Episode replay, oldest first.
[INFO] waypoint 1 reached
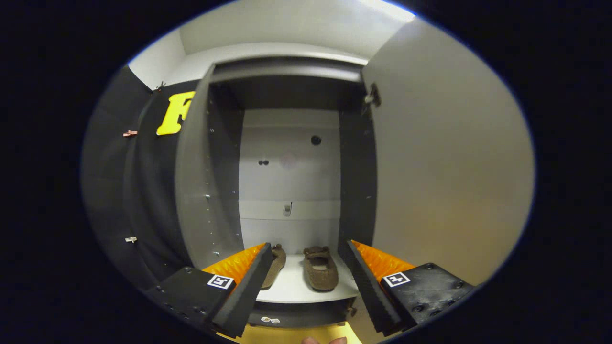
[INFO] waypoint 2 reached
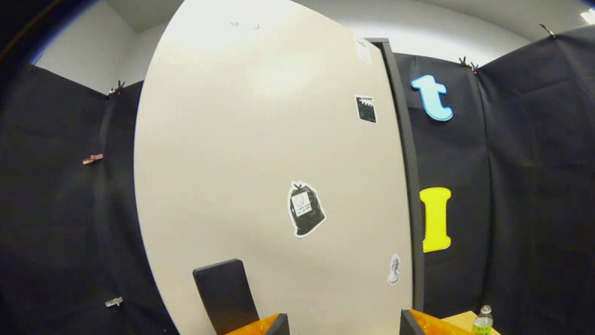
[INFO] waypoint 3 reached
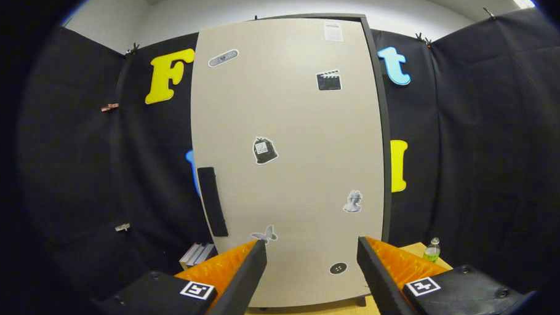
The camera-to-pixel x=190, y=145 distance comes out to 75.3 cm.
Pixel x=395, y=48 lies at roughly 82.3 cm from the camera.
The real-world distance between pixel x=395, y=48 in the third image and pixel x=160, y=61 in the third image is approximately 121.0 cm.
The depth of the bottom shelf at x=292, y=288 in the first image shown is 28.3 cm.
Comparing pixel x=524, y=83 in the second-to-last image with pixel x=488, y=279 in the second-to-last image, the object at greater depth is pixel x=488, y=279 in the second-to-last image.
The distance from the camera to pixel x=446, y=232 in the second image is 88.2 cm.
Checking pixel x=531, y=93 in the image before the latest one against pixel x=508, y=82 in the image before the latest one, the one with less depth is pixel x=531, y=93 in the image before the latest one.
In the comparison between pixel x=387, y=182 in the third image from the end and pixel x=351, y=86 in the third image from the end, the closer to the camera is pixel x=387, y=182 in the third image from the end.
